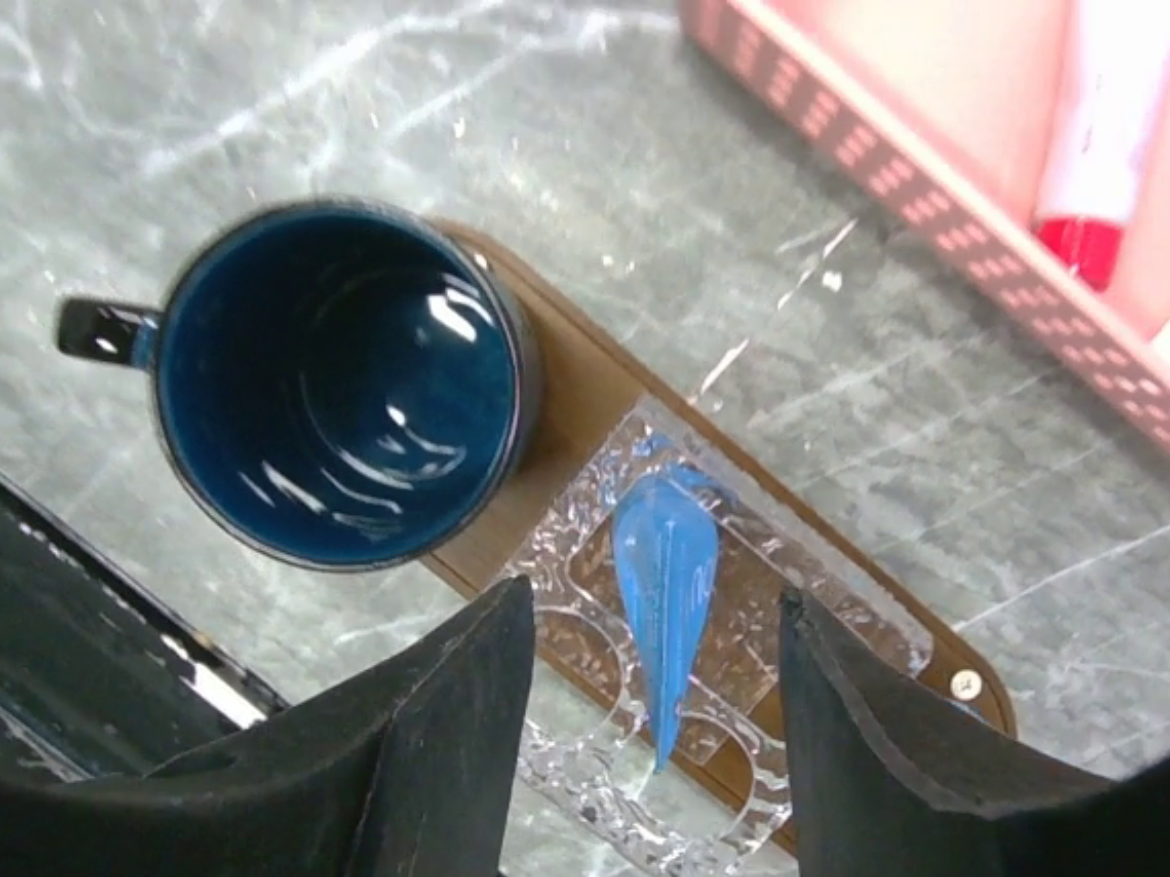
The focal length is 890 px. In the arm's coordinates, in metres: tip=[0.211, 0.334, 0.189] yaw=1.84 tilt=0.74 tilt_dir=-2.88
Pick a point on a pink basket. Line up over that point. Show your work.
Pink basket: at (914, 83)
Going straight down, the gripper lands at: (660, 536)
Gap right in the image ~ 0.087 m
Gap up in the image ~ 0.139 m
Image right, in the arm's axes = (cos(yaw), sin(yaw)) = (cos(1.84), sin(1.84)) = (-0.266, 0.964)
Image up, in the arm's axes = (-sin(yaw), cos(yaw)) = (-0.964, -0.266)
Move = gap right * image right + gap up * image up = 0.087 * (-0.266, 0.964) + 0.139 * (-0.964, -0.266) = (-0.157, 0.047) m
Target = tip + move = (0.211, 0.334) + (-0.157, 0.047) = (0.054, 0.381) m
Length of the move = sqrt((-0.157)**2 + 0.047**2) = 0.164 m
Lined up already (within 0.02 m)? 0.164 >= 0.02, so no
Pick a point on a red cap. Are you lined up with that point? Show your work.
Red cap: at (1082, 241)
Going straight down, the gripper lands at: (660, 536)
Gap right in the image ~ 0.137 m
Gap up in the image ~ 0.080 m
Image right, in the arm's axes = (cos(yaw), sin(yaw)) = (cos(1.84), sin(1.84)) = (-0.266, 0.964)
Image up, in the arm's axes = (-sin(yaw), cos(yaw)) = (-0.964, -0.266)
Move = gap right * image right + gap up * image up = 0.137 * (-0.266, 0.964) + 0.080 * (-0.964, -0.266) = (-0.114, 0.111) m
Target = tip + move = (0.211, 0.334) + (-0.114, 0.111) = (0.097, 0.445) m
Length of the move = sqrt((-0.114)**2 + 0.111**2) = 0.159 m
Lined up (within 0.02 m)? 0.159 >= 0.02, so no
